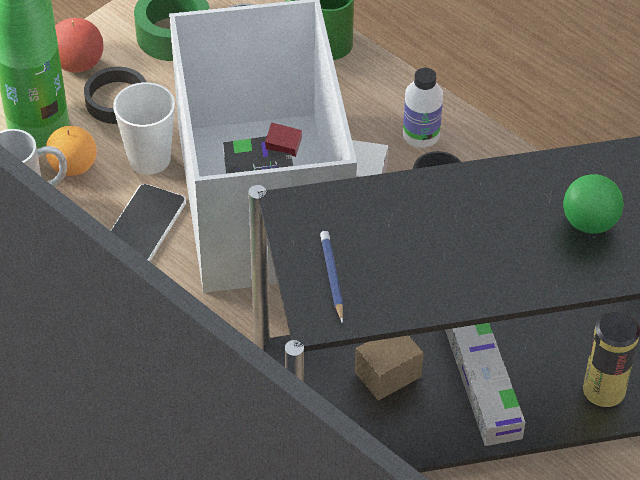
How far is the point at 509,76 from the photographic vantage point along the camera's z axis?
11.651 ft

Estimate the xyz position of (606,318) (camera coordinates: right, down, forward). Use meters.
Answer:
(0.343, 0.094, 2.140)

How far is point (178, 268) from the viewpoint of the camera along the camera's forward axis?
2.371 m

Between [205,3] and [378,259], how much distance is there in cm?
76.6

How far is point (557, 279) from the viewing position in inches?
78.18

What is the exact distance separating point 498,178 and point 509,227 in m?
0.075

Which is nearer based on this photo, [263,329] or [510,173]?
[510,173]

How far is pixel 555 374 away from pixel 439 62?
1425 mm

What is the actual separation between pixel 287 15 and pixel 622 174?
0.549 meters

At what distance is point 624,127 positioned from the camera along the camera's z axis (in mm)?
3464

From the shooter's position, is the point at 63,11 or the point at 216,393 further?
the point at 63,11

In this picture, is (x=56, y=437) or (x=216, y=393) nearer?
(x=216, y=393)

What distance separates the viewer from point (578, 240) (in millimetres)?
2022

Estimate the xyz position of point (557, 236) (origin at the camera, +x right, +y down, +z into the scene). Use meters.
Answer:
(0.269, -0.004, 2.026)

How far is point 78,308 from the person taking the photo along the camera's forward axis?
6.490 ft

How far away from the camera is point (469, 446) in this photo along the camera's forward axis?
218.2cm

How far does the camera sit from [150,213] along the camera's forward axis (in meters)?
2.422
